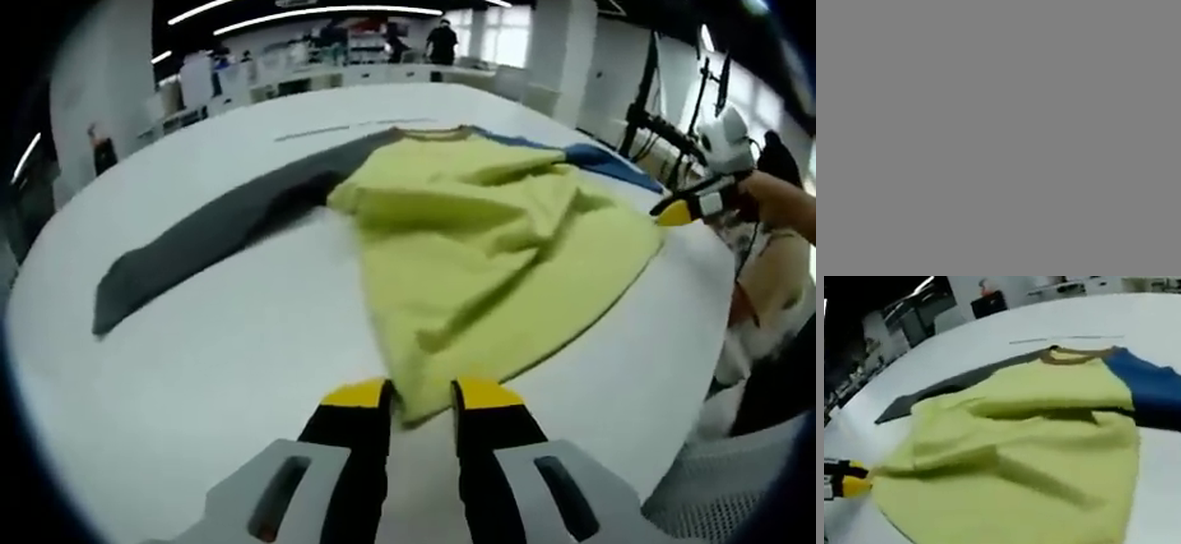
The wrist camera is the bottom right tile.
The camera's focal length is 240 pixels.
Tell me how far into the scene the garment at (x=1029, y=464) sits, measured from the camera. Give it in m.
It's roughly 0.19 meters from the lens.

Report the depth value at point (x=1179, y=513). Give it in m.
Depth: 0.11 meters.

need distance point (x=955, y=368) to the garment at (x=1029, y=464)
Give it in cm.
About 46 centimeters, straight-line.

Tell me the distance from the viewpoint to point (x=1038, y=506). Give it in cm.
About 16 centimeters from the camera.

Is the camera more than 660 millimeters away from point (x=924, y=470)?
No.

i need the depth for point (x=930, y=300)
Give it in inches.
Roughly 184 inches from the viewpoint.

